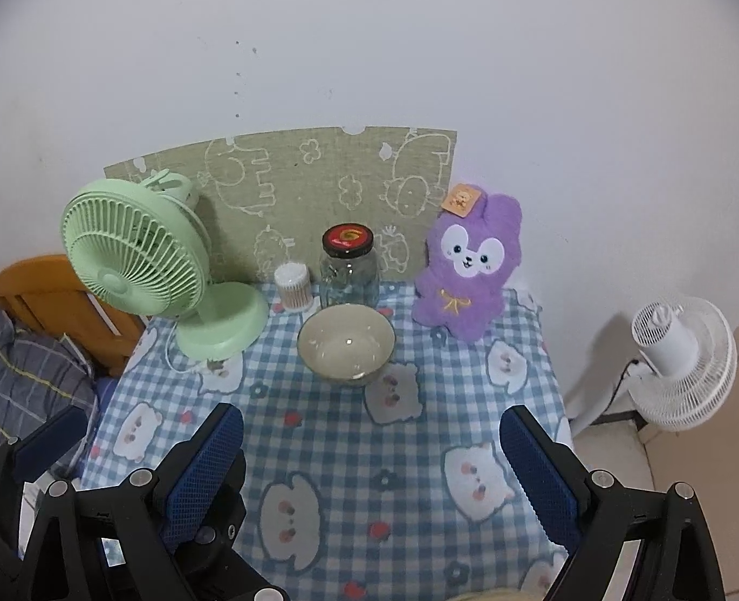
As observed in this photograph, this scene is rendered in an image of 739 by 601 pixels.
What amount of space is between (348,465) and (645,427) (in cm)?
135.8

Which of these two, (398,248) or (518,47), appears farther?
(398,248)

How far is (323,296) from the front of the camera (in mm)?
495

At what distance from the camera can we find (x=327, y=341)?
0.46m

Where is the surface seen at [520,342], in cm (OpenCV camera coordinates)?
(24.1, 6.5, 49.0)

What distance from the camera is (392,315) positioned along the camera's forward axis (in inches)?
21.23

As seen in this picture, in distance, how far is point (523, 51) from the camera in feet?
1.00

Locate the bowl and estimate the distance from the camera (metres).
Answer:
[346,344], 0.462 metres

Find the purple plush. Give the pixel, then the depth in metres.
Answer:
[464, 280], 0.444 metres

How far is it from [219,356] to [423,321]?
12.74 inches

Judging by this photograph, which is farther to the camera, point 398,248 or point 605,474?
point 398,248

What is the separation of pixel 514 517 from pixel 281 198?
545 mm

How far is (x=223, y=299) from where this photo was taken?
544 mm

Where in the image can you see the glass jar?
(348, 275)

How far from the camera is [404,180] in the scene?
18.09 inches

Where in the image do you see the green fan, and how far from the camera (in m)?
(158, 280), 0.307 m

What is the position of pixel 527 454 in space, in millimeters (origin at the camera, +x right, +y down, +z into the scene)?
(49, 47, 86)

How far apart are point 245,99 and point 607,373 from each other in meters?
1.09

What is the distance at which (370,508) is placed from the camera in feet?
1.07

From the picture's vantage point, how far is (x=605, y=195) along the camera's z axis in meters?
0.43

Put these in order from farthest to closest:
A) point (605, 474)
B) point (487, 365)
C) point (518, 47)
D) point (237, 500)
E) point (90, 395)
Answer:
point (90, 395)
point (487, 365)
point (518, 47)
point (237, 500)
point (605, 474)
